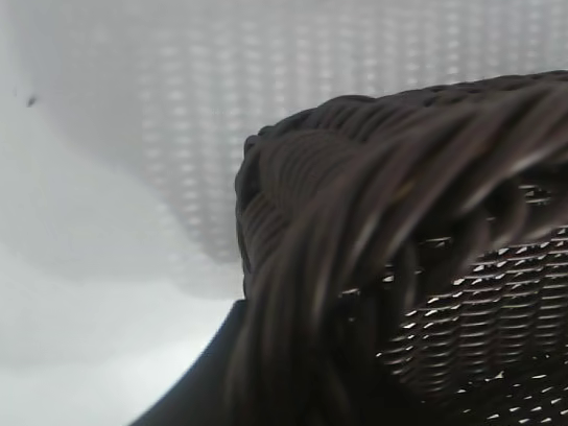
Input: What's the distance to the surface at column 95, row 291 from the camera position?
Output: 9.2 in
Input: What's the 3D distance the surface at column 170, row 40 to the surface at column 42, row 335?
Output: 5.3 in
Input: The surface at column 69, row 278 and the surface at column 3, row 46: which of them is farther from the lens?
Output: the surface at column 69, row 278
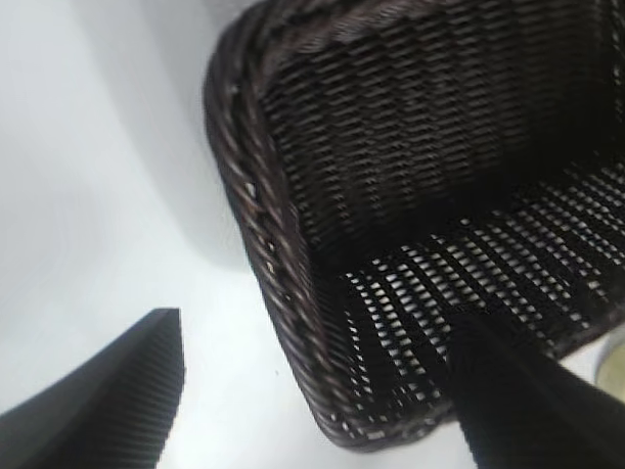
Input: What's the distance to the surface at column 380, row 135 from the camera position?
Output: 10.8 in
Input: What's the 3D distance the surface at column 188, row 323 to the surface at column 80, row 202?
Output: 3.5 in
